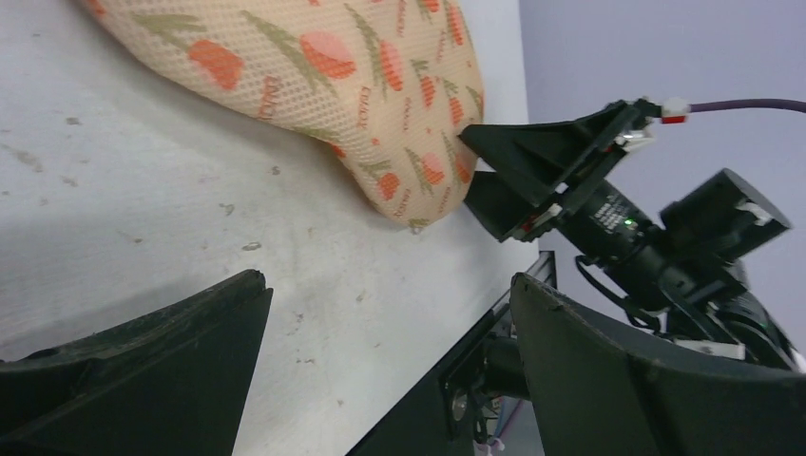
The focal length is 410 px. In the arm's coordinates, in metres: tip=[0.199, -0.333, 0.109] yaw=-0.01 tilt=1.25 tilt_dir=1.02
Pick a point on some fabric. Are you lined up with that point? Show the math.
Fabric: at (351, 71)
Spot straight below the gripper: (223, 273)
Offset right in the image ≈ 0.030 m
Offset up in the image ≈ 0.101 m
Image right, in the arm's axes = (cos(yaw), sin(yaw)) = (cos(-0.01), sin(-0.01)) = (1.000, -0.010)
Image up, in the arm's axes = (-sin(yaw), cos(yaw)) = (0.010, 1.000)
Move = offset right × image right + offset up × image up = 0.030 × (1.000, -0.010) + 0.101 × (0.010, 1.000) = (0.031, 0.101) m
Target = tip + move = (0.199, -0.333) + (0.031, 0.101) = (0.230, -0.232) m
Distance to move = √(0.031² + 0.101²) = 0.106 m
Lined up (within 0.02 m)? 0.106 ≥ 0.02, so no
